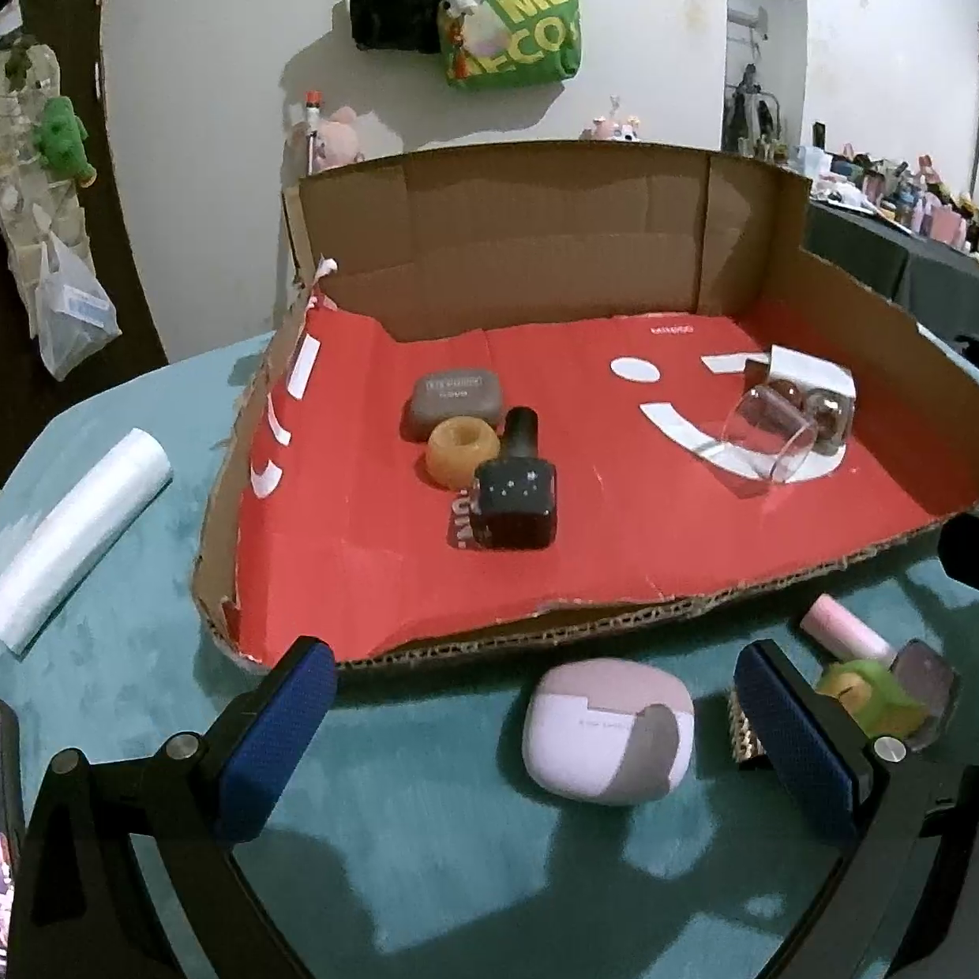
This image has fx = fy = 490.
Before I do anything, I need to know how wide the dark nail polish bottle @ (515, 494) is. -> 3.3 cm
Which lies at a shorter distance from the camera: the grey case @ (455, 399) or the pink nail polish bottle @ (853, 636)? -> the pink nail polish bottle
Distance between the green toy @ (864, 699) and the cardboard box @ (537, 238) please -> 32.1 cm
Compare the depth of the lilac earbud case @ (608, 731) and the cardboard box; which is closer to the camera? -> the lilac earbud case
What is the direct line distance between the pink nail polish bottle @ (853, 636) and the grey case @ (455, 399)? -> 21.4 cm
